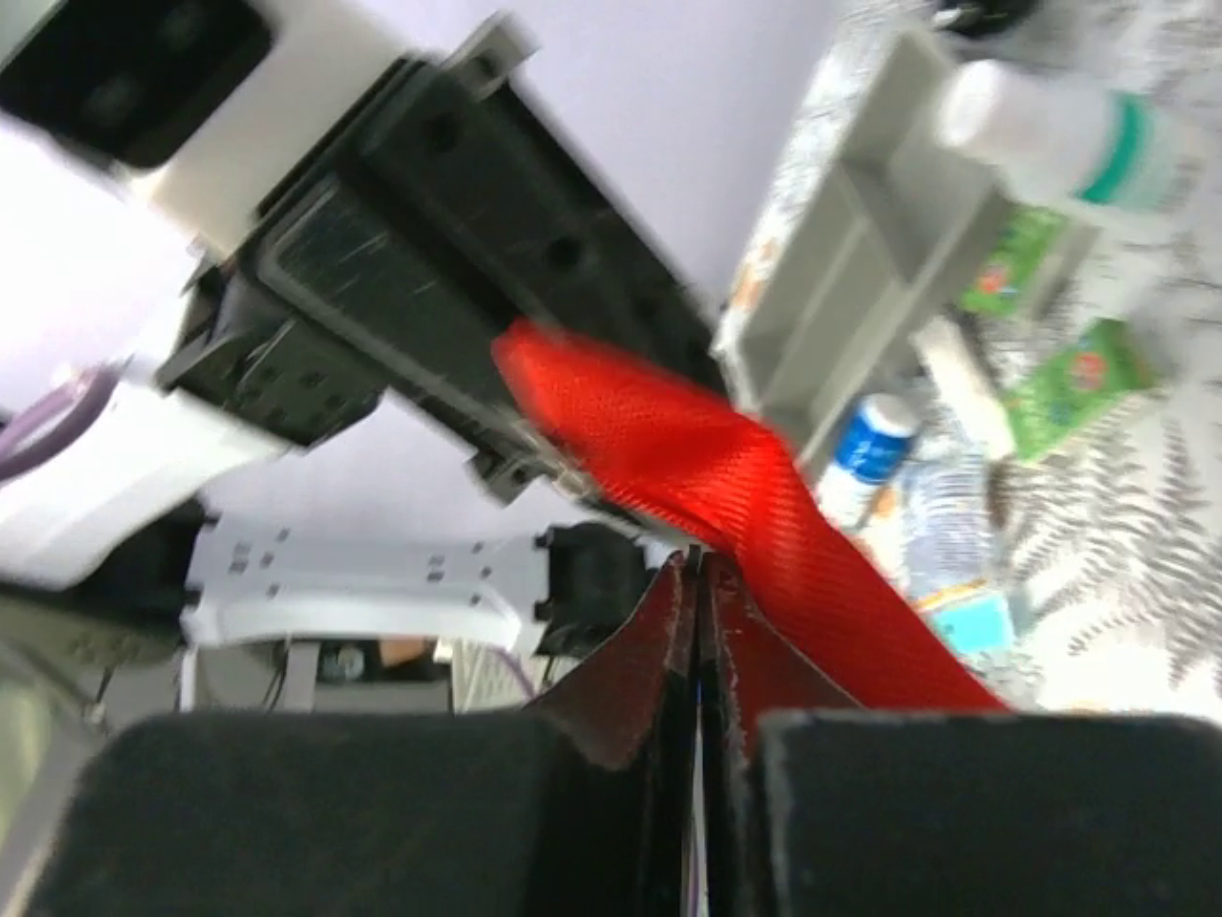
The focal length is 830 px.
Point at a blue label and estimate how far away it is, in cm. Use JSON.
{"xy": [867, 457], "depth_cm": 42.9}
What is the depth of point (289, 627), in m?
0.467
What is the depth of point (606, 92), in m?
0.643
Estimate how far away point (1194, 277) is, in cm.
29.7
